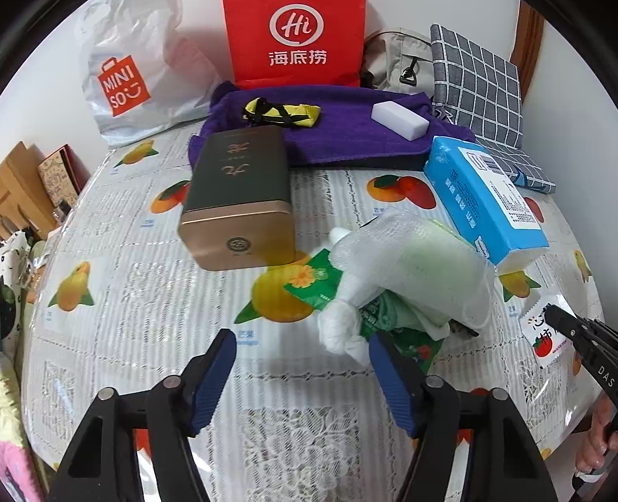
Of the two, the point at x=218, y=410 and the point at x=225, y=160, which one is farther back? Use a full sentence.
=> For the point at x=218, y=410 versus the point at x=225, y=160, the deeper object is the point at x=225, y=160.
Of the two, the point at x=474, y=140 and the point at x=285, y=432, which one is farther back? Use a full sentence.
=> For the point at x=474, y=140 versus the point at x=285, y=432, the deeper object is the point at x=474, y=140.
Using depth, how far is the point at x=350, y=290 from the point at x=320, y=361 in inches? Use a full sentence.
=> Measured in 3D, the distance from the point at x=350, y=290 to the point at x=320, y=361 is 2.2 inches.
Depth reading at the point at x=235, y=232 in inches? Use a full sentence.
=> The z-distance from the camera to the point at x=235, y=232 is 6.2 inches.
please estimate depth for the point at x=320, y=361
Answer in inches. Use a full sentence.
=> The picture puts the point at x=320, y=361 at a depth of 6.1 inches.
Checking: how far is the point at x=350, y=290 from my camera right now in inches? Use a full sentence.
=> The distance from the camera to the point at x=350, y=290 comes out to 5.6 inches.
